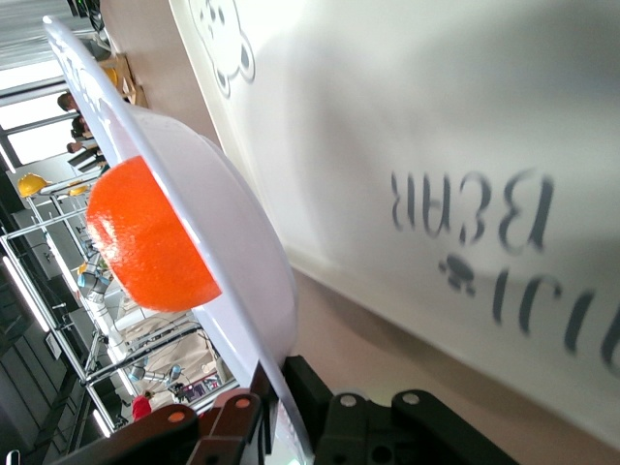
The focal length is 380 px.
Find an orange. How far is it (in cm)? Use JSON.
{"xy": [139, 234], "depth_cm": 14.8}
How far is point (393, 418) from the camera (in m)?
0.106
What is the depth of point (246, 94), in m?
0.300
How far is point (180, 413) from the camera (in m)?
0.110
